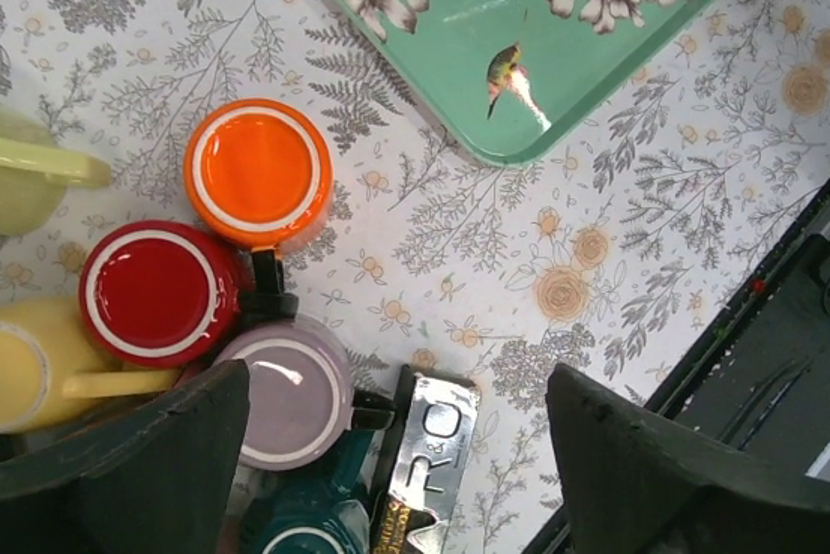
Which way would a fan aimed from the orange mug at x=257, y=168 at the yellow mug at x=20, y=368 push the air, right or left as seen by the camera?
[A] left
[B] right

A

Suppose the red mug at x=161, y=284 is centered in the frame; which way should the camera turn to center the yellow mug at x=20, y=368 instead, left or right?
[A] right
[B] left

B

